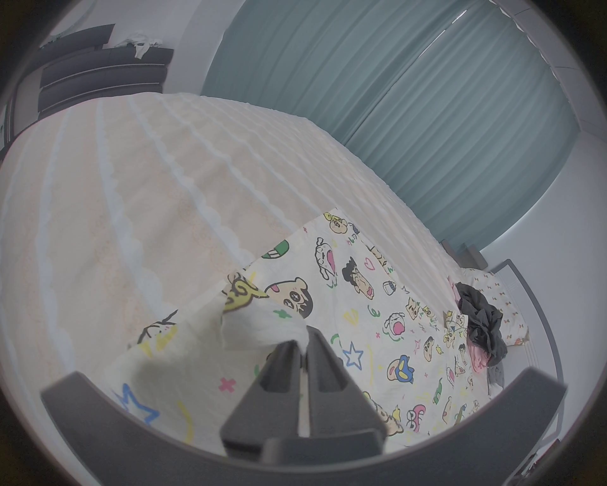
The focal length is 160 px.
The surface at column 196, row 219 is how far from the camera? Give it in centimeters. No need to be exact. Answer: Approximately 14 cm
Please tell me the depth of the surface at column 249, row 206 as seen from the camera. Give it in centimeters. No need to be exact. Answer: Approximately 18 cm
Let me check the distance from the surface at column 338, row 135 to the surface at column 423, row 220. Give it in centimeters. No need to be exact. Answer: Approximately 103 cm
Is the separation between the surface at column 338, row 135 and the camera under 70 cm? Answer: No
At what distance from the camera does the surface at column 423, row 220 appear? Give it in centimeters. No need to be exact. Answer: Approximately 126 cm
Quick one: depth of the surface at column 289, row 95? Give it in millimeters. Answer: Approximately 1063 mm
